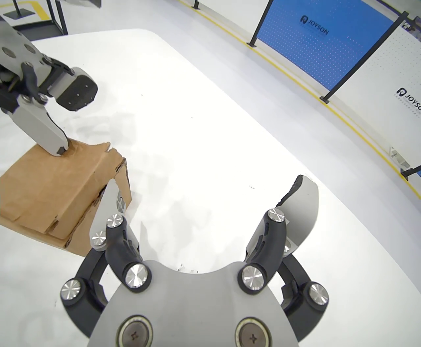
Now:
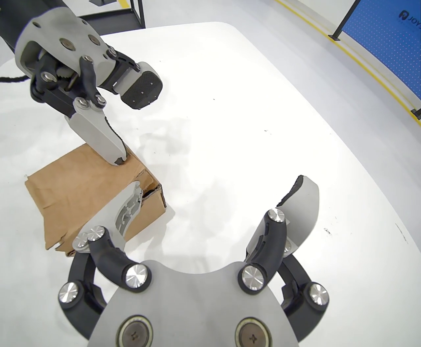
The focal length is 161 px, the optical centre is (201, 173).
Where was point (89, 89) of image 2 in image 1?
moved
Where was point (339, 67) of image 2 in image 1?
[259, 69]
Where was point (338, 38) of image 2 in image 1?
[254, 45]
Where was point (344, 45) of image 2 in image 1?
[261, 51]
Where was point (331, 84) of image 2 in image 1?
[255, 84]
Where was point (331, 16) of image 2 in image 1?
[247, 26]
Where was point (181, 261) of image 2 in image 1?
hidden
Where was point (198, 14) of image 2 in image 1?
[124, 25]
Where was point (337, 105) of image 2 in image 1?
[263, 100]
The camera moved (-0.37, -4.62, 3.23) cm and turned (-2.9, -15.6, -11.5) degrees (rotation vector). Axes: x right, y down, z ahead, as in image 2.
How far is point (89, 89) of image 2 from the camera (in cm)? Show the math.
Match in image 1: it moved, so can't triangulate
Depth by eye ≈ 11.7 cm
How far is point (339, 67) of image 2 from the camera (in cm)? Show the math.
Match in image 1: (259, 69)
Lens distortion: too large to triangulate
Depth by eye ≈ 158.9 cm
